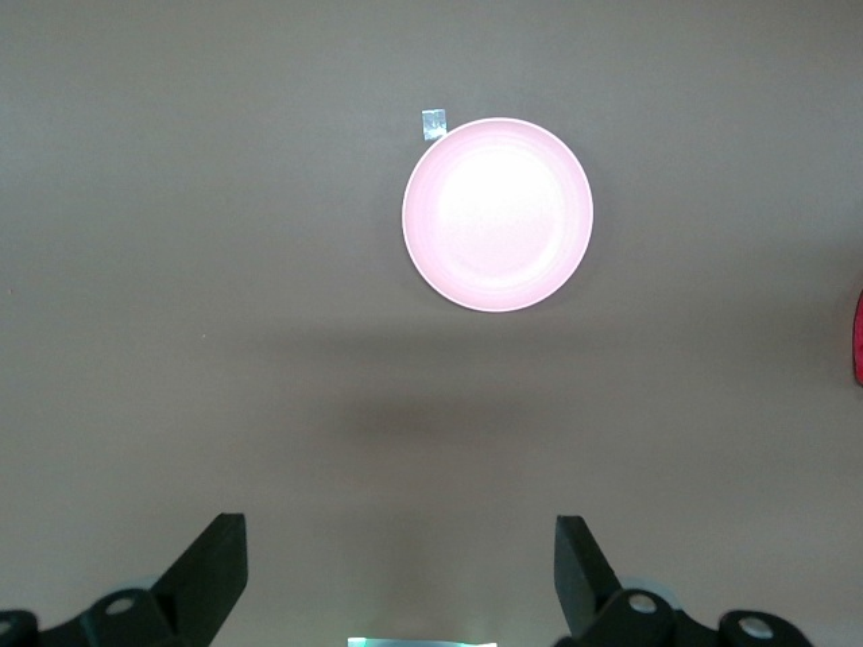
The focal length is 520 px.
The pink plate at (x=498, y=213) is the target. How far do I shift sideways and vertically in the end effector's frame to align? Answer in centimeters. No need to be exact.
right 8 and up 15

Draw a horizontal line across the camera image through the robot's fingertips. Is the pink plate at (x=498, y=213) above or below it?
above

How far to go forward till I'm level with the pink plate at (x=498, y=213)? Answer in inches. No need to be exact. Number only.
16

